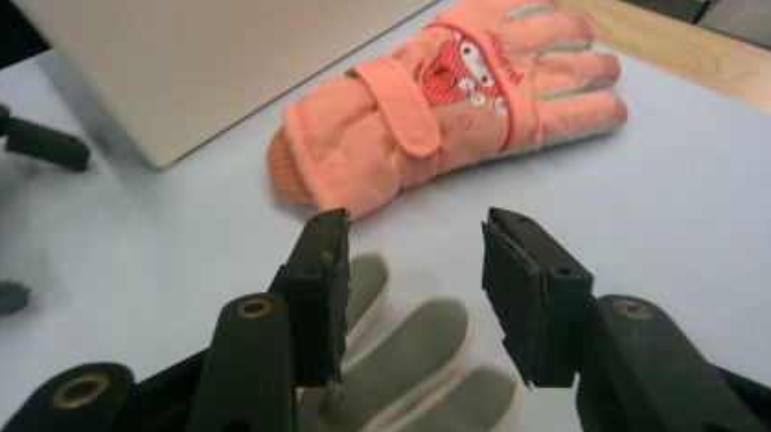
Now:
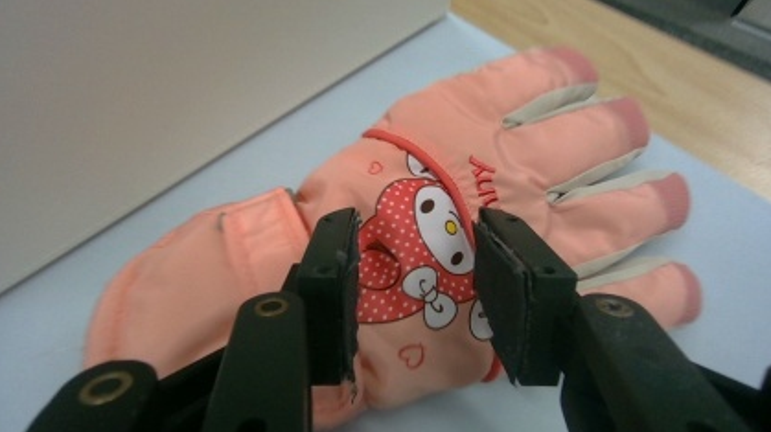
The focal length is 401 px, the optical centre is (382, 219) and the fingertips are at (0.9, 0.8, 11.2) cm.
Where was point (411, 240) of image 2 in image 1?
[459, 66]
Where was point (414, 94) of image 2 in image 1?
[452, 6]
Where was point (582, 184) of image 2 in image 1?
[553, 51]
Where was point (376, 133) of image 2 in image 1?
[433, 24]
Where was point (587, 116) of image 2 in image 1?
[552, 17]
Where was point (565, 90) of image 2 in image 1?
[539, 5]
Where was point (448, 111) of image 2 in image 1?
[472, 11]
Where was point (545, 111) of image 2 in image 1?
[527, 12]
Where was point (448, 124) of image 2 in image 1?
[473, 16]
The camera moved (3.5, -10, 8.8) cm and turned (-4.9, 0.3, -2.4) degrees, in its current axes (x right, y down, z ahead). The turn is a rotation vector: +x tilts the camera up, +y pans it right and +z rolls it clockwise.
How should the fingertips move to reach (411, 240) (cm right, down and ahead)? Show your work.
Match in image 1: (459, 66)
Lens distortion: small
With the camera's turn undone = (459, 66) rotated by (4.9, -0.3, 2.4) degrees = (467, 29)
Shift in y = 29 - 240 = -211 px
Pixels from centre = 29 - 219 = -190 px
Depth = (focal length * move down - pixels from centre * move ahead) / shift = (401 * (-10) - (-190) * 8.8) / (-211) = (-4010 - (-1672)) / (-211) = -2338 / (-211) = 11.1 cm
Right of the camera = (x - centre x) * depth / focal length = (411 - 382) * 11.1 / 401 = 0.8 cm
Down from the camera = (y - centre y) * depth / focal length = (240 - 219) * 11.1 / 401 = 0.6 cm
Offset = (right, down, depth) - fingertips = (0.8, 0.6, 11.1) - (0.9, 0.8, 11.2) = (-0.1, -0.2, -0.1) cm
If I closed now, would that point be between the fingertips? yes
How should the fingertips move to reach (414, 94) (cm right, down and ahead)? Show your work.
Match in image 1: (452, 6)
Lens distortion: small
With the camera's turn undone = (452, 6) rotated by (4.9, -0.3, 2.4) degrees = (463, -37)
Shift in y = -37 - 94 = -131 px
Pixels from centre = -37 - 219 = -256 px
Depth = (focal length * move down - pixels from centre * move ahead) / shift = (401 * (-10) - (-256) * 8.8) / (-131) = (-4010 - (-2252.8)) / (-131) = -1757.2 / (-131) = 13.4 cm
Right of the camera = (x - centre x) * depth / focal length = (414 - 382) * 13.4 / 401 = 1.1 cm
Down from the camera = (y - centre y) * depth / focal length = (94 - 219) * 13.4 / 401 = -4.2 cm
Offset = (right, down, depth) - fingertips = (1.1, -4.2, 13.4) - (0.9, 0.8, 11.2) = (0.2, -5.0, 2.2) cm
If I closed now, would that point be between the fingertips? no
